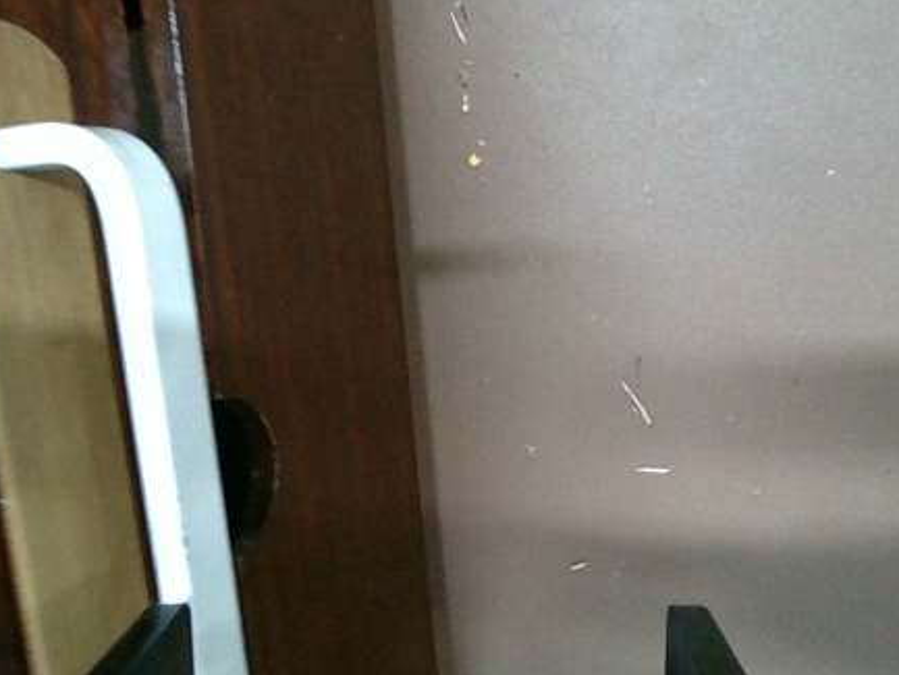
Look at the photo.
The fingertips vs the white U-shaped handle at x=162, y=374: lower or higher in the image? lower
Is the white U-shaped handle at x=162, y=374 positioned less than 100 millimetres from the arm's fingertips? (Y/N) Y
